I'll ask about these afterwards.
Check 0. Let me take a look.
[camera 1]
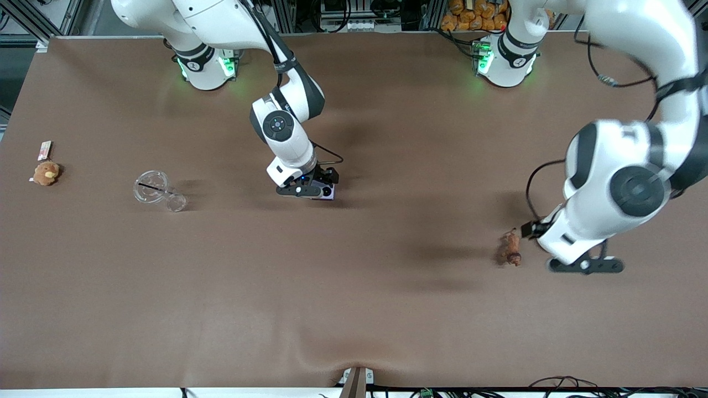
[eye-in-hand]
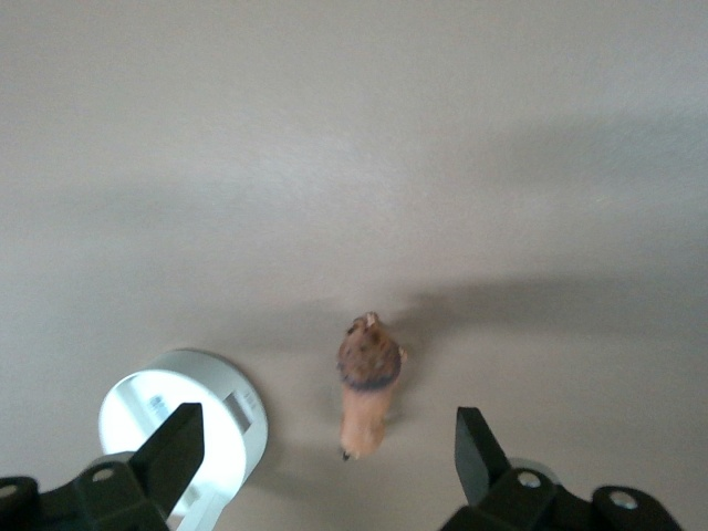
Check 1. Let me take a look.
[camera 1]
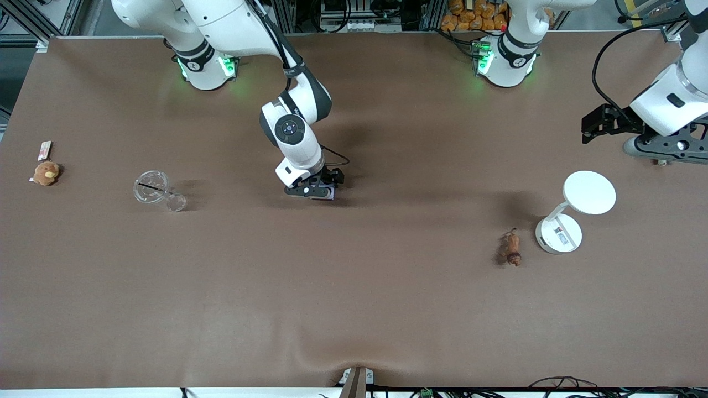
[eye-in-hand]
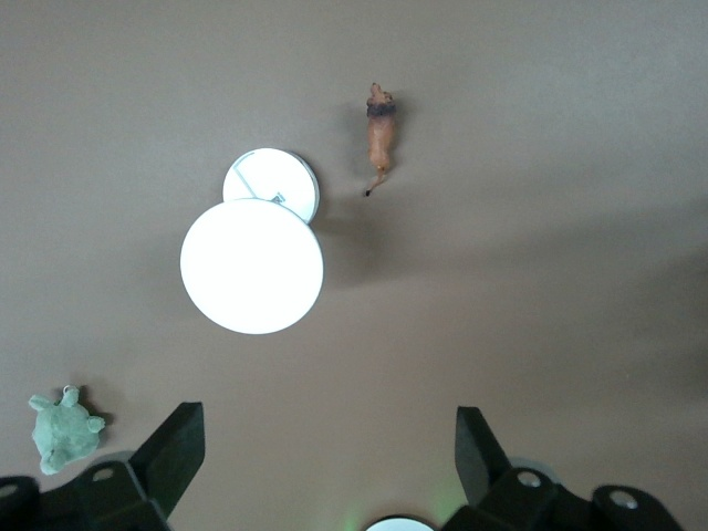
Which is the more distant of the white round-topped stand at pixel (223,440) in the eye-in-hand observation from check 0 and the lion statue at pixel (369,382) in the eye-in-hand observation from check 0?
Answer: white round-topped stand
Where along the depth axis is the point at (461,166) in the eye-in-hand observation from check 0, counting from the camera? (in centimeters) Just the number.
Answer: 25.0
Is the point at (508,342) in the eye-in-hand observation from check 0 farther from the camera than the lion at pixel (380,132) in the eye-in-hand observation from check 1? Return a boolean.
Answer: false
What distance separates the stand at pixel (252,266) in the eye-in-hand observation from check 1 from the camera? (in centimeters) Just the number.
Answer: 35.5
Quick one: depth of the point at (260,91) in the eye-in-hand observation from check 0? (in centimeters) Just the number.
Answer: 26.6
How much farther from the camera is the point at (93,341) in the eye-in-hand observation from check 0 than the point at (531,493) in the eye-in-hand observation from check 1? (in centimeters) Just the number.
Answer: 24.1
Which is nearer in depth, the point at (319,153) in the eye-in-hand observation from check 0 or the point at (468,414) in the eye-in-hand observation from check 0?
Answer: point at (468,414) in the eye-in-hand observation from check 0
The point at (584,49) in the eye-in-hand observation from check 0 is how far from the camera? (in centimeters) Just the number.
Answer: 22.3
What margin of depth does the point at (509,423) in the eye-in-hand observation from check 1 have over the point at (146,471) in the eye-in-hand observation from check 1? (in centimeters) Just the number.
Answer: 52.4
